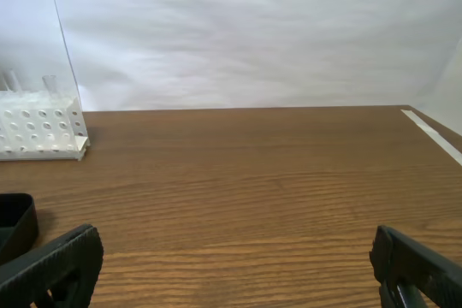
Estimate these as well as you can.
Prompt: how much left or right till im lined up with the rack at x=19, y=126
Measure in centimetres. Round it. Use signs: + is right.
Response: -33

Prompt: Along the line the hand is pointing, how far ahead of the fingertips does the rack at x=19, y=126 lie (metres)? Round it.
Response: 0.27

